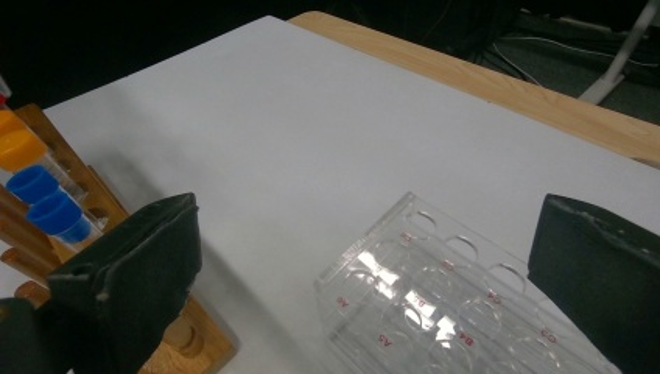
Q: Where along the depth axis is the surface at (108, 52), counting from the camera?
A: It's 28.7 in away.
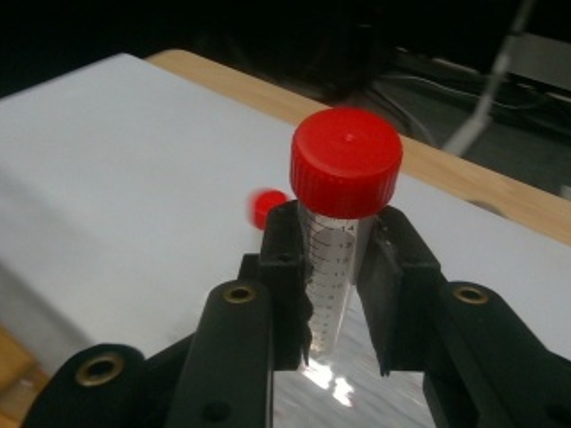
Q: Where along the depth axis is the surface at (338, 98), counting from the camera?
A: It's 68.9 in away.
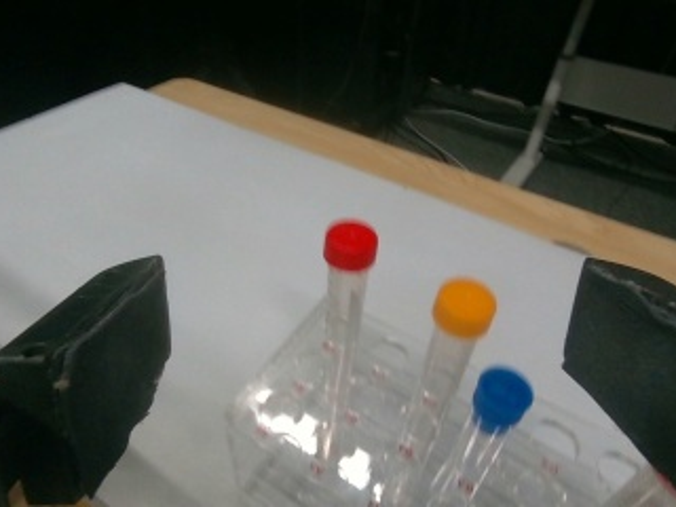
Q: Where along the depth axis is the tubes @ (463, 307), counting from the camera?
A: It's 6.4 in away.
